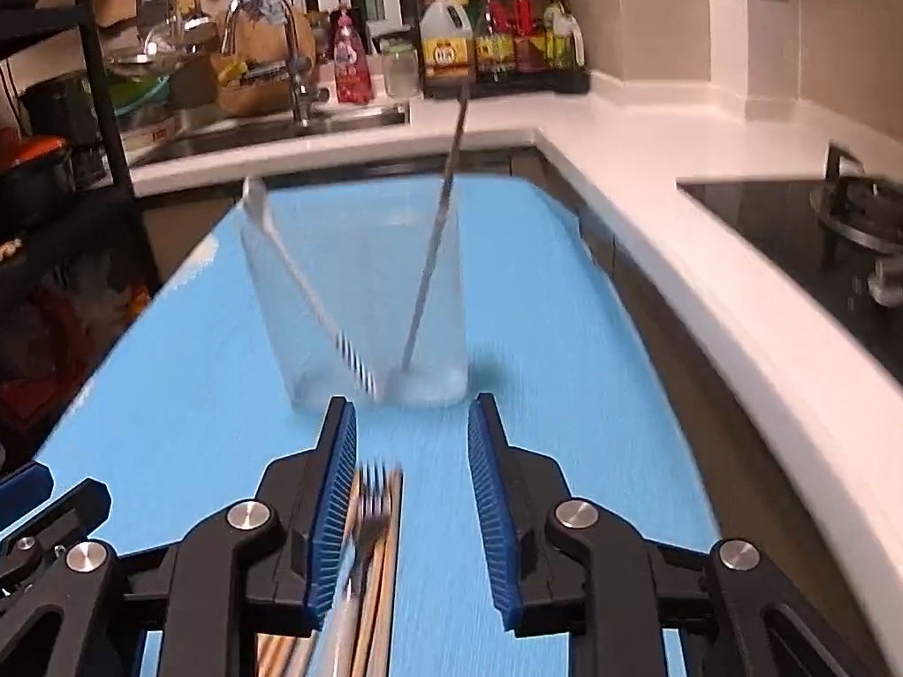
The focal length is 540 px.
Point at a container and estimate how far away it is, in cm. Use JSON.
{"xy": [359, 305], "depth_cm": 36.9}
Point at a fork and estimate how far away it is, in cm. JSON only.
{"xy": [354, 588], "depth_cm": 25.6}
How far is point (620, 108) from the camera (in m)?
1.03
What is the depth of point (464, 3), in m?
1.24
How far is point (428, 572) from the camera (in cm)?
27.0
